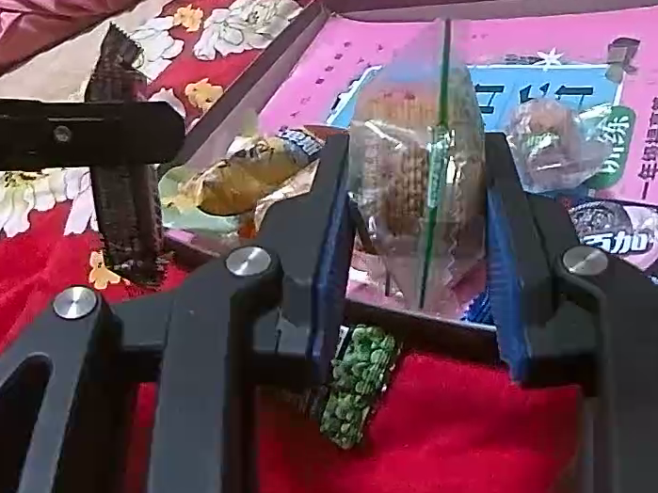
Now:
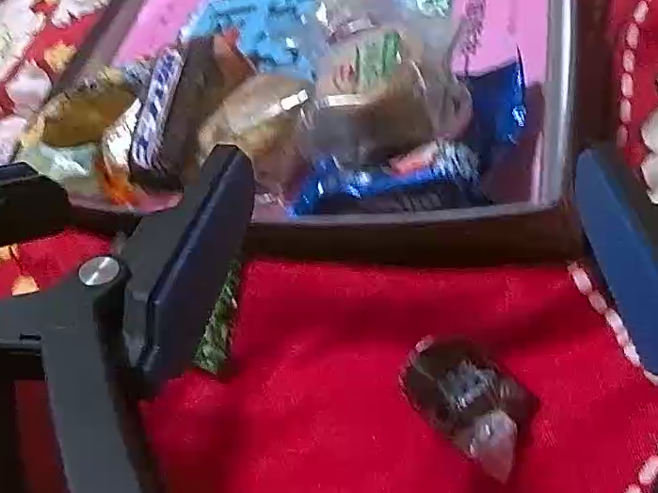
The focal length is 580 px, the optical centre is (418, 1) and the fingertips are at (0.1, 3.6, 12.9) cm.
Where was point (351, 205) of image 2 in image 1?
[529, 318]
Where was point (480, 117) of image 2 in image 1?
out of view
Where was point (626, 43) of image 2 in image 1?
out of view
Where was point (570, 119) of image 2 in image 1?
out of view
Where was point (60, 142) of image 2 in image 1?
[217, 210]
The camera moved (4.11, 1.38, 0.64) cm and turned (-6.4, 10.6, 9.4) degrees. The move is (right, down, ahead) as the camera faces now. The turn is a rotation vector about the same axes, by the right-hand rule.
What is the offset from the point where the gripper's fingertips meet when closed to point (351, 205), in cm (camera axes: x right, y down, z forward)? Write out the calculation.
Match in image 1: (529, 318)
Lens distortion: too large to triangulate
Depth by eye ≈ 17.3 cm
Right of the camera ≈ -2.1 cm
Down from the camera ≈ 6.4 cm
From the fingertips = (right, down, depth) - fingertips = (-2.1, 6.4, 17.3) - (0.1, 3.6, 12.9) = (-2.2, 2.8, 4.4) cm
Would closing now pinch that exact spot? no
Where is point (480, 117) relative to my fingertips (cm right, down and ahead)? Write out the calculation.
Match in image 1: out of view, so can't triangulate
Depth by eye ≈ 17.8 cm
Right of the camera = (x - centre x) · depth / focal length = (480 - 418) · 17.8 / 580 = 1.9 cm
Down from the camera = (y - centre y) · depth / focal length = (117 - 1) · 17.8 / 580 = 3.6 cm
From the fingertips = (right, down, depth) - fingertips = (1.9, 3.6, 17.8) - (0.1, 3.6, 12.9) = (1.8, 0.0, 4.9) cm
Would closing now pinch that exact spot? no
